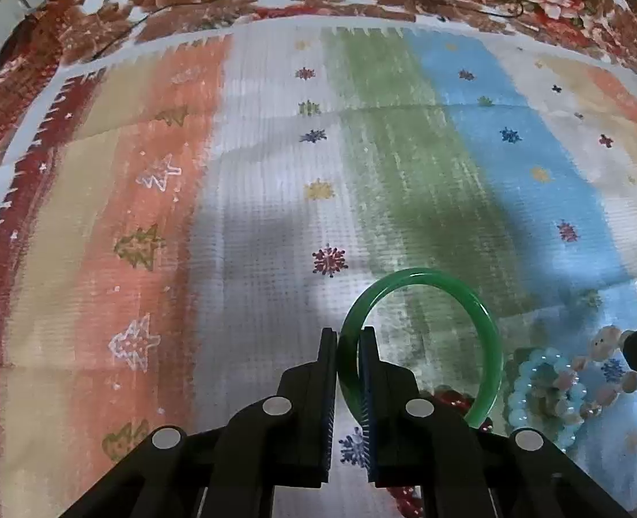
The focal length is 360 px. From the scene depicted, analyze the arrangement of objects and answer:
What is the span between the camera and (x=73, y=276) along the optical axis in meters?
0.223

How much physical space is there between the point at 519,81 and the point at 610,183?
178 millimetres

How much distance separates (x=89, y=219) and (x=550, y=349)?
0.360 metres

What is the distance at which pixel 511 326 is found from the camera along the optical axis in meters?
0.203

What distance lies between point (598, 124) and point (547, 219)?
0.737 feet

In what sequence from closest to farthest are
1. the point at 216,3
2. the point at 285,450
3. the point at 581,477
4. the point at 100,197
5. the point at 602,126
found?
the point at 581,477, the point at 285,450, the point at 100,197, the point at 602,126, the point at 216,3

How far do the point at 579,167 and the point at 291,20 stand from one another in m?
0.407

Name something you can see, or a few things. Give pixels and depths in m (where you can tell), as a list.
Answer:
- green jade bangle (485, 329)
- pale blue bead bracelet (542, 387)
- pink bead bracelet (611, 381)
- striped mat (283, 220): 0.245 m

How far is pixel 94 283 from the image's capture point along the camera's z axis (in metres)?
0.220

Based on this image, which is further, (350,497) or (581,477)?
(350,497)

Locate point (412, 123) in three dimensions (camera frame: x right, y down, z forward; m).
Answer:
(0.084, -0.123, 0.298)

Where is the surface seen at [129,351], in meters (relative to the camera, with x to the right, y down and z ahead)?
(-0.120, 0.058, 0.197)

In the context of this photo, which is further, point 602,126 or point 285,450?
point 602,126

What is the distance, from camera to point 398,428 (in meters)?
0.075

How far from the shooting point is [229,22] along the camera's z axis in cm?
41.7

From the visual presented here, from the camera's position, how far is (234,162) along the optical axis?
274mm

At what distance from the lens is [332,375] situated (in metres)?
0.096

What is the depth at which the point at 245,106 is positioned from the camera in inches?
12.34
